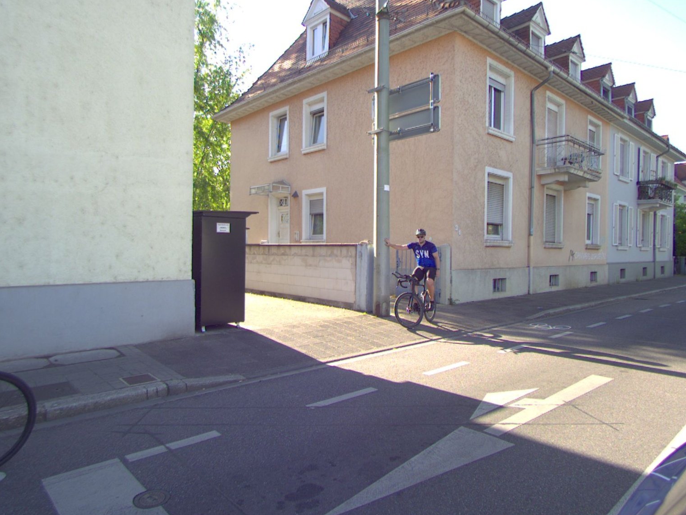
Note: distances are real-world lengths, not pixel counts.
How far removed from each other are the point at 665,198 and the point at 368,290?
71.1 ft

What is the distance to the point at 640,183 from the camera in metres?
24.6

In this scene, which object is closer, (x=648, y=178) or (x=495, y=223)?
(x=495, y=223)

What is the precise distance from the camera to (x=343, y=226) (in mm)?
15354

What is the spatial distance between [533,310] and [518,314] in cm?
72

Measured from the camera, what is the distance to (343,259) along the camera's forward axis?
1052 cm

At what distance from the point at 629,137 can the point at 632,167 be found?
4.70ft

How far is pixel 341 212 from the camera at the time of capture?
50.7 ft

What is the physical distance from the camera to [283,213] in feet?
60.1

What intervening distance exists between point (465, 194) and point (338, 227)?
4566mm

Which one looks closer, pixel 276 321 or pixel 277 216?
pixel 276 321

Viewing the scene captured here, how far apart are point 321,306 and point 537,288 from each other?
9092 mm

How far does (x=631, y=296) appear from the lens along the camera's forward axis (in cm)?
1643

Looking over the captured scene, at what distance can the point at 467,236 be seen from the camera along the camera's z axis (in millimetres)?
12847

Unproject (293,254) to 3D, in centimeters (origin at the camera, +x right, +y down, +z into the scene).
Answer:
(-132, -7, 1183)

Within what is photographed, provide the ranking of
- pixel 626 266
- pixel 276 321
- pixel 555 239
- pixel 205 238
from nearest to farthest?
1. pixel 205 238
2. pixel 276 321
3. pixel 555 239
4. pixel 626 266

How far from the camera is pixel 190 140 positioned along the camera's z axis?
697 cm

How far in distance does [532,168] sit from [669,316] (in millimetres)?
6125

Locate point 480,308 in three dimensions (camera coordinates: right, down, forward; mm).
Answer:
(3442, 1228, 11705)

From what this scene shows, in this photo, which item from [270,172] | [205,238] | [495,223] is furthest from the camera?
[270,172]

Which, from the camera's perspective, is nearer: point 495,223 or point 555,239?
point 495,223

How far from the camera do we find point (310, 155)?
16.5 m

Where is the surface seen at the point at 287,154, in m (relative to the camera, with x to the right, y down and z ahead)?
(-2.18, -3.85, 17.40)
